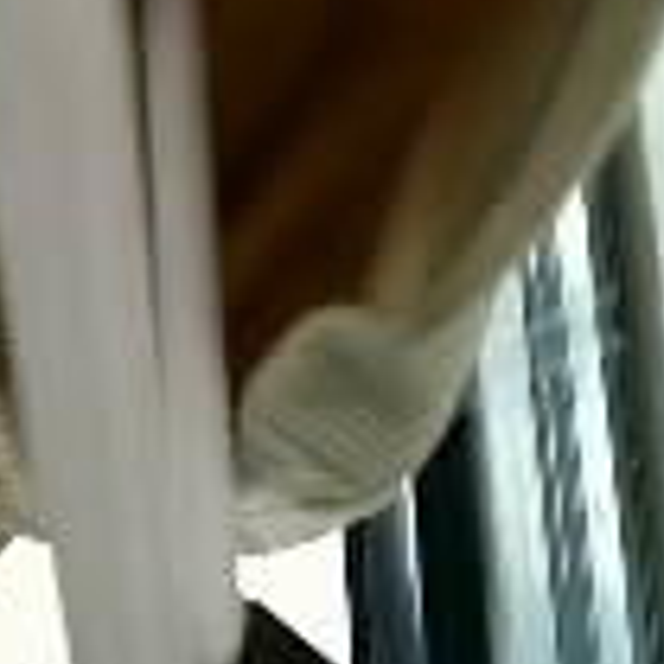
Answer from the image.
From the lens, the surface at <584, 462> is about 32.2 centimetres away.
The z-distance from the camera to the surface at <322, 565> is 30.2 centimetres.
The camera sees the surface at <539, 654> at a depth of 31.1 centimetres.
